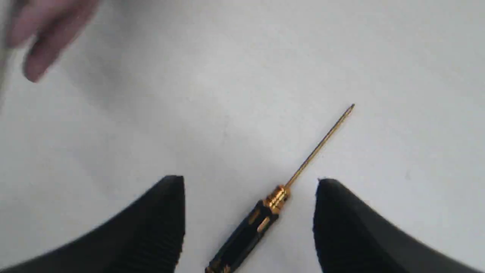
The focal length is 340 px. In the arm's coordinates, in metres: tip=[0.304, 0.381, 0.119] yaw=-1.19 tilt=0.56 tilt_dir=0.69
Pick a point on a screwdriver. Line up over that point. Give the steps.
Screwdriver: at (262, 220)
Where the gripper would land: (279, 191)
Offset right in the image ~ -0.012 m
Offset up in the image ~ -0.021 m
Image right, in the arm's axes = (cos(yaw), sin(yaw)) = (cos(-1.19), sin(-1.19)) = (0.372, -0.928)
Image up, in the arm's axes = (-sin(yaw), cos(yaw)) = (0.928, 0.372)
Move = offset right * image right + offset up * image up = -0.012 * (0.372, -0.928) + (-0.021) * (0.928, 0.372) = (-0.024, 0.003) m
Target = tip + move = (0.304, 0.381) + (-0.024, 0.003) = (0.280, 0.384) m
Distance to move = sqrt((-0.024)**2 + 0.003**2) = 0.024 m
Lined up before moving (within 0.02 m)? 0.024 >= 0.02, so no
